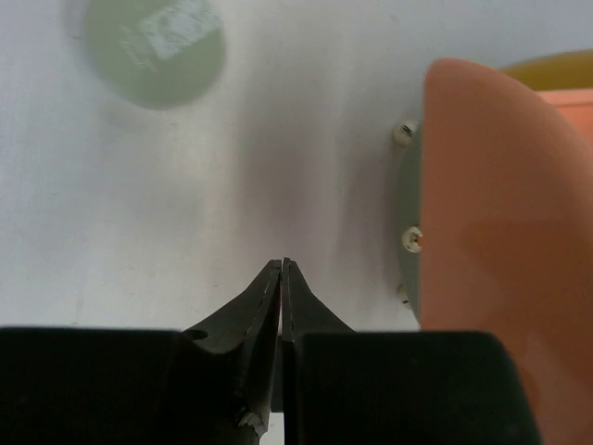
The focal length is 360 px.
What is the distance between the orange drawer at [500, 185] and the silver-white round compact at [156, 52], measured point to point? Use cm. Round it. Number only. 20
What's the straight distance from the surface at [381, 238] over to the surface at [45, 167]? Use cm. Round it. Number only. 26
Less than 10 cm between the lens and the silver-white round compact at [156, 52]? No
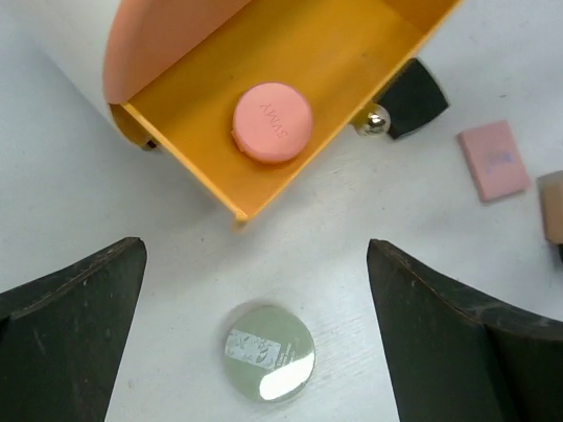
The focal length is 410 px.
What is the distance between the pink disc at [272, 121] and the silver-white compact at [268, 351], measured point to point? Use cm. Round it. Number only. 19
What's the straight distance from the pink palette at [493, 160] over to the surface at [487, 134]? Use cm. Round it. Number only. 3
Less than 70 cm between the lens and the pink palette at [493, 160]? Yes
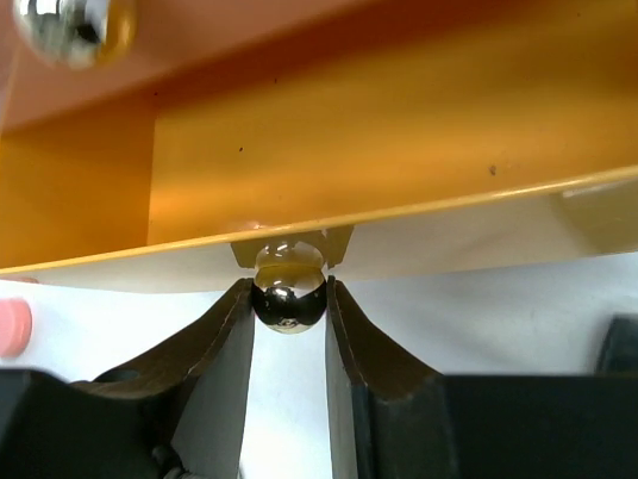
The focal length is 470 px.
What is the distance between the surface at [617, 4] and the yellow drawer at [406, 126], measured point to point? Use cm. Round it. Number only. 7
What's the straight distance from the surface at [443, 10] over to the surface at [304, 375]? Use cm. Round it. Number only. 21
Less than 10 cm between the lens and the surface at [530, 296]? No
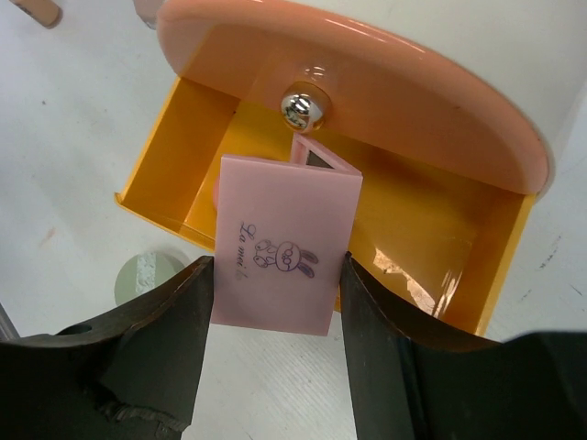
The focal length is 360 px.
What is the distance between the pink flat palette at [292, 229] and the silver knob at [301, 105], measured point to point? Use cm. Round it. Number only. 6
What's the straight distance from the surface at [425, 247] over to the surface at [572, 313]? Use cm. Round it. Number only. 17
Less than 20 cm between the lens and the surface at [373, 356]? Yes
